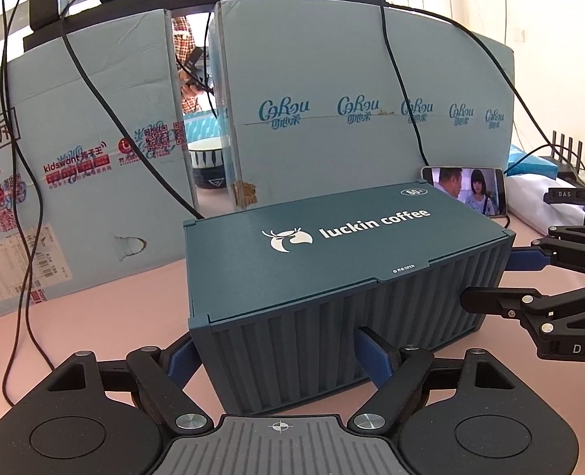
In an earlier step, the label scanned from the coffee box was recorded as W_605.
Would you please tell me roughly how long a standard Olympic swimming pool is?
About 50 metres
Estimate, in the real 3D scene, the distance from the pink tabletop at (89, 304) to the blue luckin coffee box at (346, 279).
around 284 mm
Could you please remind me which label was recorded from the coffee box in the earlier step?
The recorded label was W_605.
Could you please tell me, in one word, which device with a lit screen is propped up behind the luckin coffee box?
Phone
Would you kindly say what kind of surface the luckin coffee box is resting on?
It is resting on a flat, pink surface that looks like a tabletop.
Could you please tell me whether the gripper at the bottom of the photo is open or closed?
The gripper is open, with its fingers spread apart.
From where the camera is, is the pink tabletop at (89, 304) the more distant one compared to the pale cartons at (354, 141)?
no
